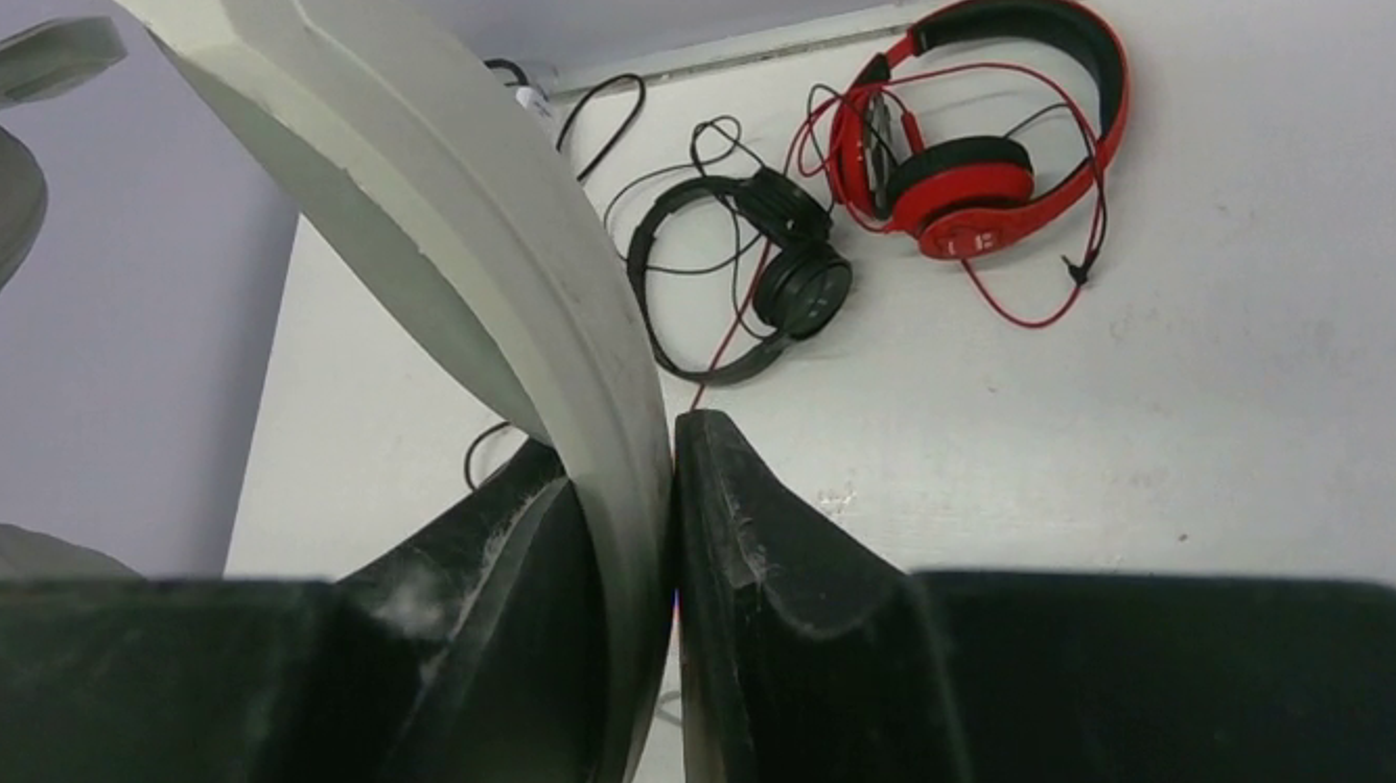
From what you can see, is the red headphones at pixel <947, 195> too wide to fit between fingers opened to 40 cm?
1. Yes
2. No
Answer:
2
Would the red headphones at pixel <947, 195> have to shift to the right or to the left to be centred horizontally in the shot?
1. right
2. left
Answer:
2
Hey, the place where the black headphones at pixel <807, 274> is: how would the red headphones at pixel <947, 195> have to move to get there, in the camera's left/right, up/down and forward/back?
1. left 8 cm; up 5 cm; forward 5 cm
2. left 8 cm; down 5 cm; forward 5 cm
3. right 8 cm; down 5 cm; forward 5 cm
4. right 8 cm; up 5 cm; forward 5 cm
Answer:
2
